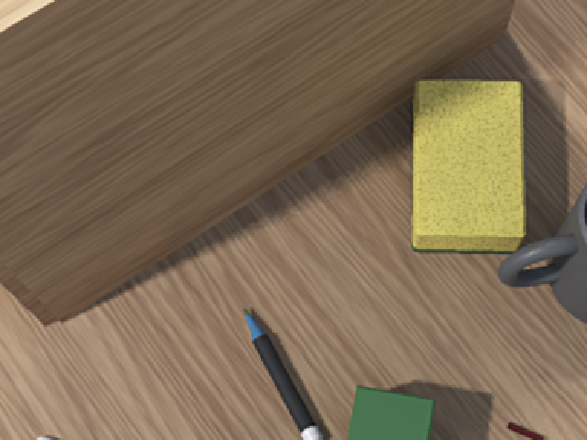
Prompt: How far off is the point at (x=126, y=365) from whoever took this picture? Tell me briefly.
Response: Its depth is about 62.9 cm.

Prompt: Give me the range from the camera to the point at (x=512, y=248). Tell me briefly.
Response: Roughly 63.0 cm from the viewpoint.

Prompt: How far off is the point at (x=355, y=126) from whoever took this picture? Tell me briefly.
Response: 65.9 cm, roughly.

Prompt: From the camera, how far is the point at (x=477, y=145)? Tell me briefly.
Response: Its depth is about 62.7 cm.

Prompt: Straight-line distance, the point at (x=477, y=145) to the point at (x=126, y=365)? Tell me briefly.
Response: The distance is about 23.1 cm.

